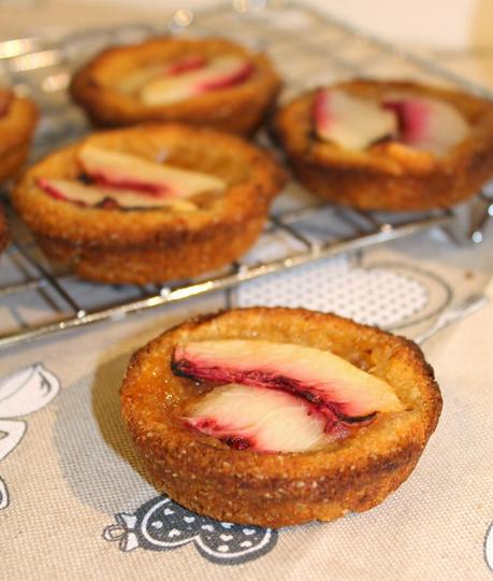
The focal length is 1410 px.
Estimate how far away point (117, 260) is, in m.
0.45
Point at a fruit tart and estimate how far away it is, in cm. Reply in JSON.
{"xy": [279, 413], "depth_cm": 36.5}
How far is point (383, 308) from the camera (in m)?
0.46
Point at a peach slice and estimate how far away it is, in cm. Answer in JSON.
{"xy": [290, 374], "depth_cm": 37.6}
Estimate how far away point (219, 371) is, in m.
0.38
